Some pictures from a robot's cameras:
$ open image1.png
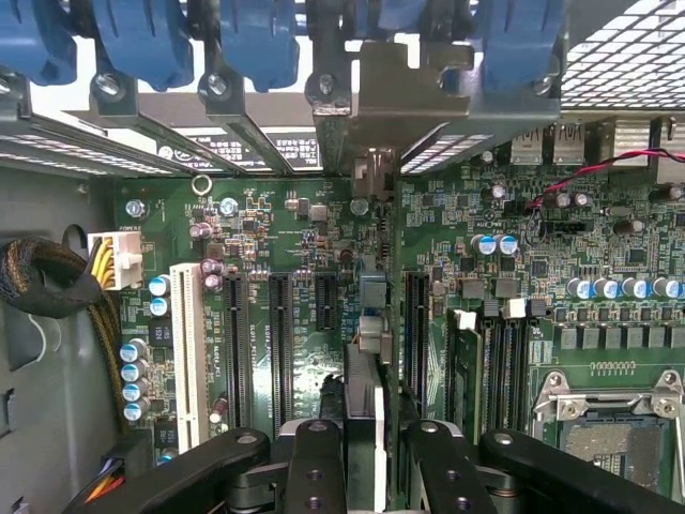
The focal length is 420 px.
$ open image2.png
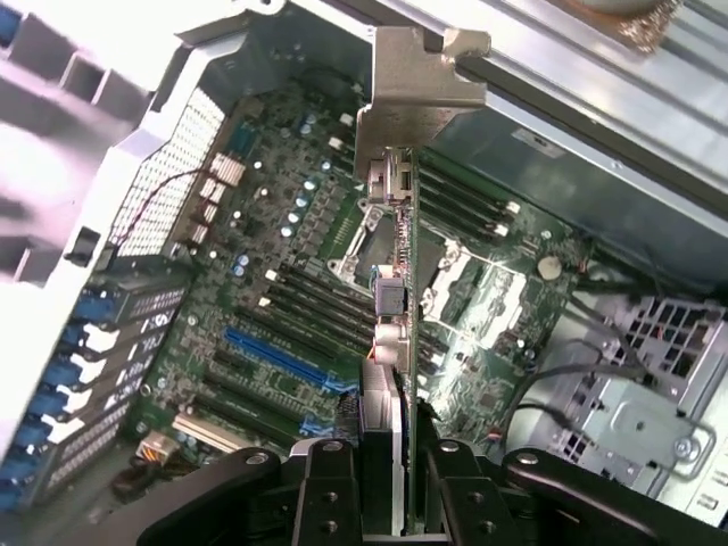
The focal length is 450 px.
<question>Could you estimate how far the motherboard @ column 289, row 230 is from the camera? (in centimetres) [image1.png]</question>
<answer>19.0</answer>
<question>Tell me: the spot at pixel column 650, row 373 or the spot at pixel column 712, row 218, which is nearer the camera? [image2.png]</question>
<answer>spot at pixel column 712, row 218</answer>
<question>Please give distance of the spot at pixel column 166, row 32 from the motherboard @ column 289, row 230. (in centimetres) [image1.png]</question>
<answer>12.6</answer>
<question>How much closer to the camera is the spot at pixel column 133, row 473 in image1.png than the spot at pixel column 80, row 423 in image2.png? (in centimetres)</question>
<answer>10.0</answer>
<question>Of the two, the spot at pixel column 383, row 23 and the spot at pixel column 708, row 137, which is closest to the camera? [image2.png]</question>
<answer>spot at pixel column 383, row 23</answer>
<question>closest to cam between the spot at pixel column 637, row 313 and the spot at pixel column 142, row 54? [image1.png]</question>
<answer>spot at pixel column 142, row 54</answer>
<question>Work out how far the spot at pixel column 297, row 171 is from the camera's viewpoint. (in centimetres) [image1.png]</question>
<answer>18.0</answer>
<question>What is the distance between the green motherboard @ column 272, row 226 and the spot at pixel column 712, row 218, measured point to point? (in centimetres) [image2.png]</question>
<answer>28.6</answer>
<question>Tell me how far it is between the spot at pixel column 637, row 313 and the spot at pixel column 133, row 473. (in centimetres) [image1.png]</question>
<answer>23.9</answer>
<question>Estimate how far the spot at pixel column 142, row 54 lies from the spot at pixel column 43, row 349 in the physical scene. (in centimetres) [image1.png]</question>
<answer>12.2</answer>
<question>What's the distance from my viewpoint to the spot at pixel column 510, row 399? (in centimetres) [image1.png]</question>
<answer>19.8</answer>
